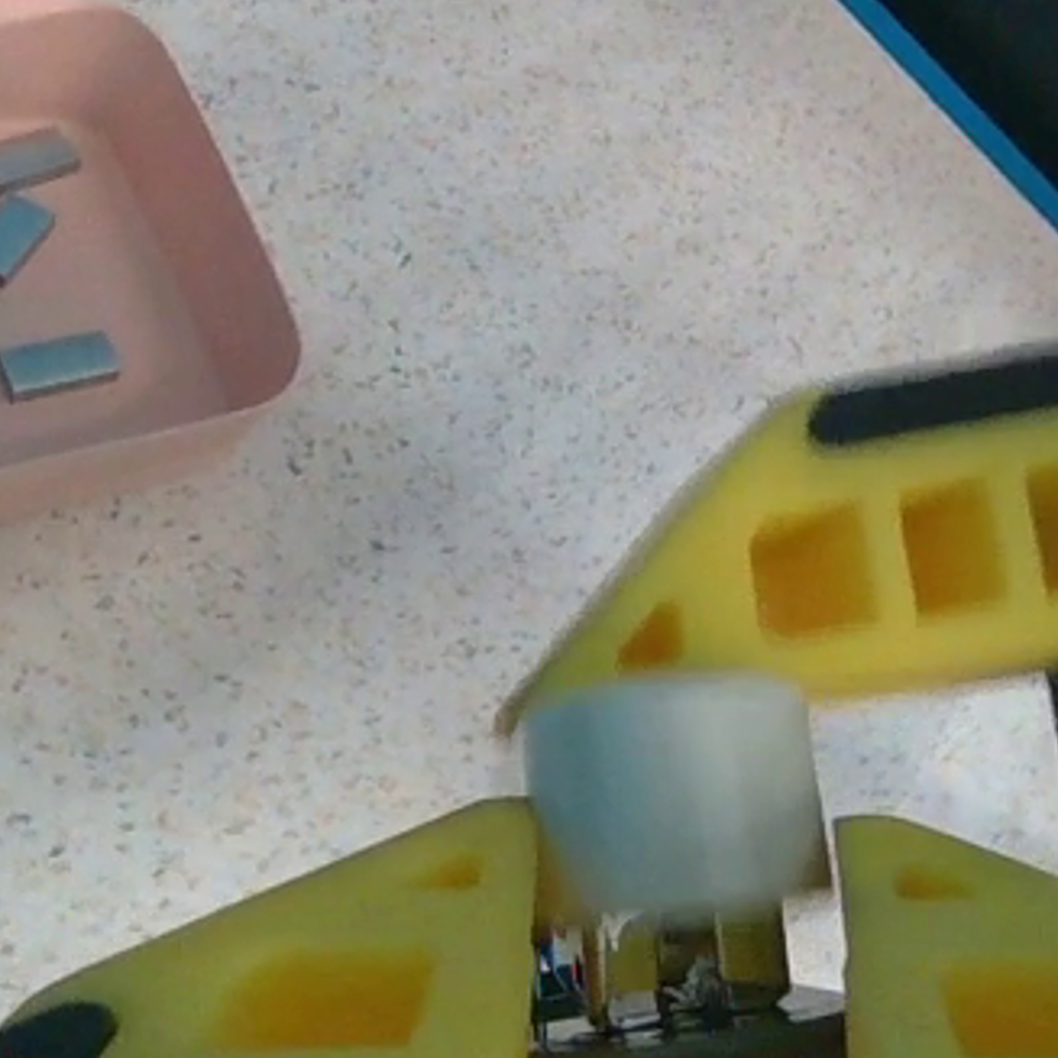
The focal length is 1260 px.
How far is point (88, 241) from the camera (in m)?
0.345
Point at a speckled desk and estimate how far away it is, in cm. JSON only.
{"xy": [606, 98], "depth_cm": 49.0}
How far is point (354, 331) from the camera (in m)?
0.377
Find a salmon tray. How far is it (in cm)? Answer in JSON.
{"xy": [215, 260], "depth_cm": 33.5}
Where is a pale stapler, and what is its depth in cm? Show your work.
Pixel: (668, 781)
Endpoints: (539, 818), (815, 780)
Span in pixels = sqrt((815 - 539)^2 + (818 - 780)^2) = 279 px
Actual span ≈ 2.0 cm
Distance = focal length * actual span / span in pixels = 1260 * 2.0 / 279 = 9.0 cm
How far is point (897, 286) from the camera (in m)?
0.527
